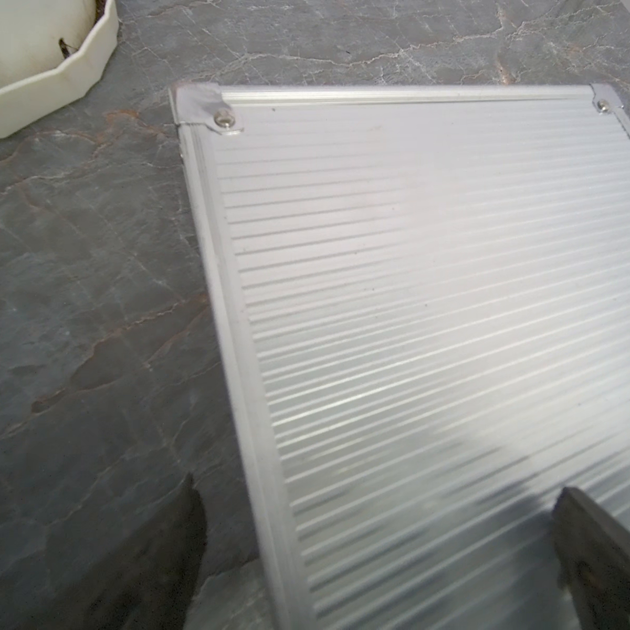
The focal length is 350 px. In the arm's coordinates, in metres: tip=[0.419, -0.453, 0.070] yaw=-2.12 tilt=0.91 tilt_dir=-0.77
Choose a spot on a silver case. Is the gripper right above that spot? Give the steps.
Silver case: at (462, 326)
Spot straight below the gripper: (368, 510)
Offset right in the image ≈ 0.027 m
Offset up in the image ≈ 0.047 m
Image right, in the arm's axes = (cos(yaw), sin(yaw)) = (cos(-2.12), sin(-2.12)) = (-0.522, -0.853)
Image up, in the arm's axes = (-sin(yaw), cos(yaw)) = (0.853, -0.522)
Move = offset right × image right + offset up × image up = 0.027 × (-0.522, -0.853) + 0.047 × (0.853, -0.522) = (0.026, -0.048) m
Goal = tip + move = (0.419, -0.453) + (0.026, -0.048) = (0.445, -0.501) m
Distance to move = √(0.026² + (-0.048)²) = 0.055 m
Lined up (within 0.02 m)? 0.055 ≥ 0.02, so no
